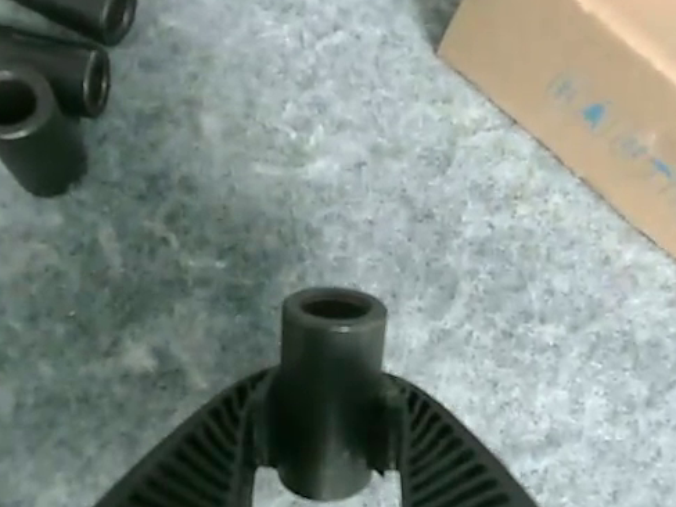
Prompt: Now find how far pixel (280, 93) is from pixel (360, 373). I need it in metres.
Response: 0.099

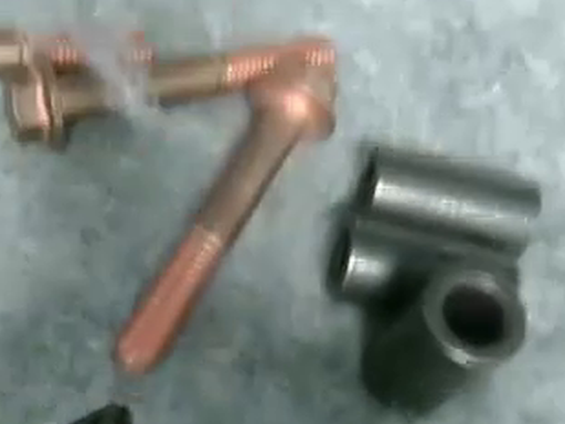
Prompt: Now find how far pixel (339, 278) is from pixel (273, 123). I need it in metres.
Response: 0.037

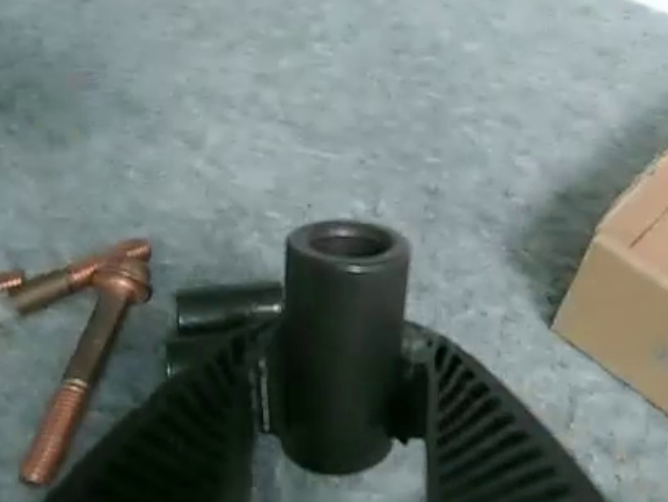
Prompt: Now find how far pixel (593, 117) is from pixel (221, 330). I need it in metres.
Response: 0.214

